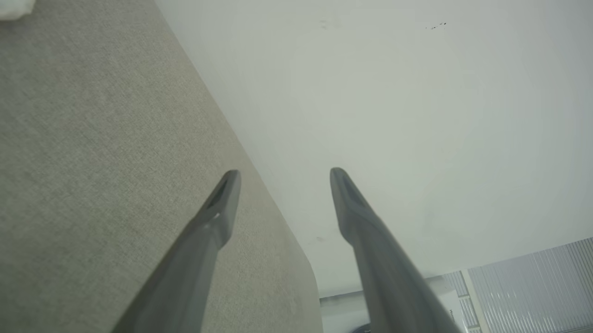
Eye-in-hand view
Tell me the distance from the viewpoint to the grey cushion located at x=93, y=139. A rough figure will do.
=> approximately 169 mm
Give the depth of the pale wall located at x=394, y=93 relative to the camera. A rough figure will do.
=> approximately 618 mm
What's the camera depth reading for the spot at x=516, y=30? A rough figure will do.
=> approximately 533 mm
